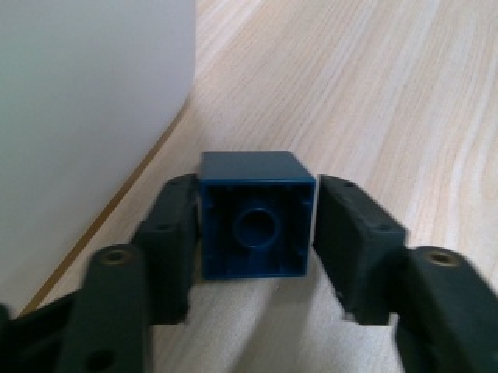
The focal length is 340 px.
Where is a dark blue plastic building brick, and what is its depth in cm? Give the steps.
Pixel: (256, 182)
Opposite edges: (203, 215), (310, 215)
Apparent span = 310 - 203 = 107 px
Actual span ≈ 2.8 cm
Distance from the camera = focal length · actual span / apparent span = 340 · 2.8 / 107 = 8.9 cm
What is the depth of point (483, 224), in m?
0.122
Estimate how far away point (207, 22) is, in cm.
16.2
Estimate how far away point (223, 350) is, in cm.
10.0
